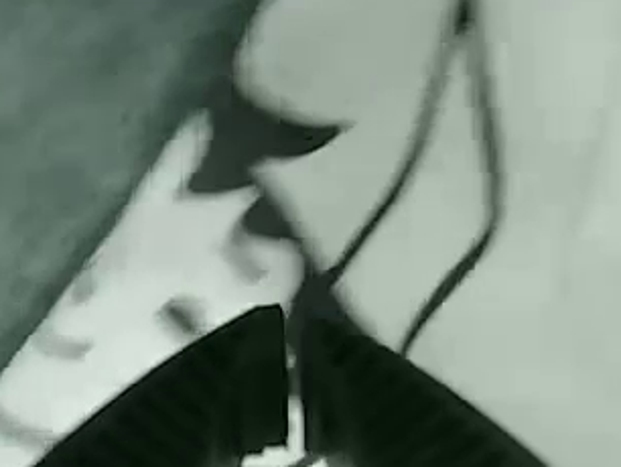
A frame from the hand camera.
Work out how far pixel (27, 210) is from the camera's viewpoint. 0.196 metres from the camera.
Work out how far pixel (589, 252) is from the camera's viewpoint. 0.186 metres from the camera.
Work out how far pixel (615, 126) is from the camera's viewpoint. 0.178 metres from the camera.
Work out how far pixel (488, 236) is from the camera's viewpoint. 0.187 metres from the camera.
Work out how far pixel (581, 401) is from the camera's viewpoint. 0.196 metres from the camera.
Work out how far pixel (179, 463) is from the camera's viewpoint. 0.101 metres from the camera.
